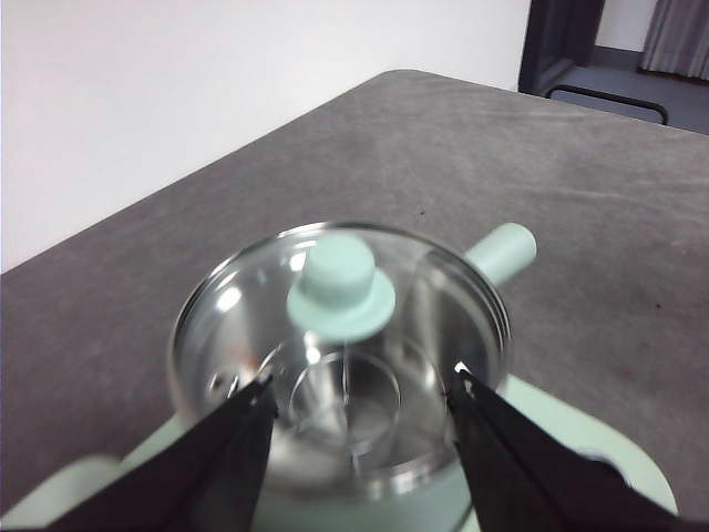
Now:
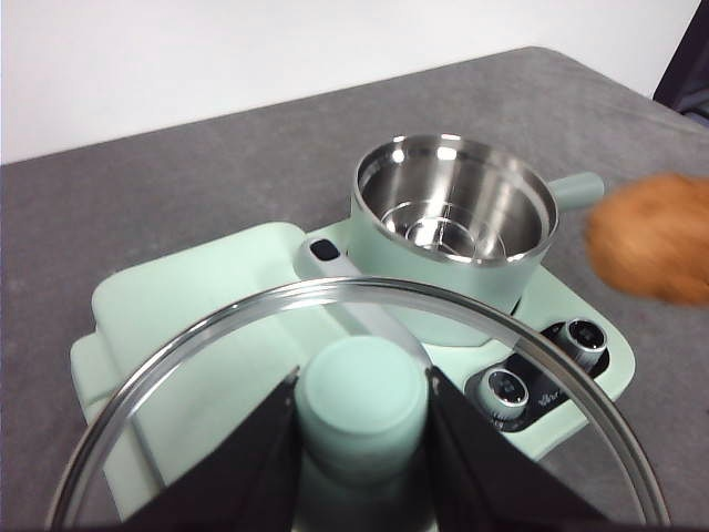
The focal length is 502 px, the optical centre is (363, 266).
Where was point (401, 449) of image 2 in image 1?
moved
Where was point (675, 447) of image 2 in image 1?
out of view
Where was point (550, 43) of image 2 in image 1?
[403, 63]
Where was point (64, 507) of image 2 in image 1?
moved
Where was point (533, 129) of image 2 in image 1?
[417, 164]
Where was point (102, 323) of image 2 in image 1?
out of view
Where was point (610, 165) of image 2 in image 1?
[515, 182]
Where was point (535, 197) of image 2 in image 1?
[457, 293]
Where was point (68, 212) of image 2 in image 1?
out of view
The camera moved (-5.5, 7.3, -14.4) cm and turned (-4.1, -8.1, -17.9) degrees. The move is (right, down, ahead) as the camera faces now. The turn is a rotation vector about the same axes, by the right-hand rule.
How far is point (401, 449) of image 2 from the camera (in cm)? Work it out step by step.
Match in image 1: it moved, so can't triangulate
Depth ~ 10.3 cm
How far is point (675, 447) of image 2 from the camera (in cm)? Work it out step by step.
Match in image 1: out of view, so can't triangulate
Depth ~ 40.7 cm
